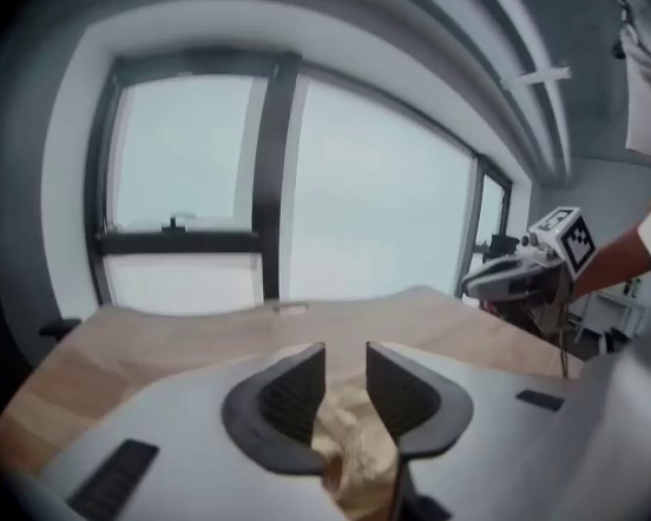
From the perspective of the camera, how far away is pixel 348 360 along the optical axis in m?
0.353

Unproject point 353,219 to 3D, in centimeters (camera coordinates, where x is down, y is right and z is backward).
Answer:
(-23.5, 15.7, -99.3)

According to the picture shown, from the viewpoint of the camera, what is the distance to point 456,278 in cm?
147.1

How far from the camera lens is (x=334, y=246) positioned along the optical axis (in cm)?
99.8

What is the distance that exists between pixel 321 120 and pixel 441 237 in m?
1.235

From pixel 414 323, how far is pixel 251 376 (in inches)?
21.10

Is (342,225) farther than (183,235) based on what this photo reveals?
Yes

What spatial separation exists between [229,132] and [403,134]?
3.301 ft

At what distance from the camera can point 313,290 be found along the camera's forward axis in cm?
102.4

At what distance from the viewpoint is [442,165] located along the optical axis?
3.588ft

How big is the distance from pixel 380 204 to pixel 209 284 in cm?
104.0

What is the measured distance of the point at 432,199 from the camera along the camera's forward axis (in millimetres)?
1145

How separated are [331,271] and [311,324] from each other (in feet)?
1.859

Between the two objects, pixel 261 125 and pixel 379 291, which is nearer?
pixel 261 125

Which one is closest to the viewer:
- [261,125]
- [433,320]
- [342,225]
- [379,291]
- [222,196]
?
[433,320]

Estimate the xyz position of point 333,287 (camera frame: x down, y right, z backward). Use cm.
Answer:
(16.1, 4.5, -106.0)

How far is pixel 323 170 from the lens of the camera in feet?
2.838

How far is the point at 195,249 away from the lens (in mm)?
718

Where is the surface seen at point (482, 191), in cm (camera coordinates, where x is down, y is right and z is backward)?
(-64.5, 143.7, -120.6)

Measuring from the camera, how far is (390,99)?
78.9 centimetres

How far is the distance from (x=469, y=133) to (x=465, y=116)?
0.861ft

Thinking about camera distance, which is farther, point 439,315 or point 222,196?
point 222,196

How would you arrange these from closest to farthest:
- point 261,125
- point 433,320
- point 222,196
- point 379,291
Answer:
point 433,320
point 261,125
point 222,196
point 379,291
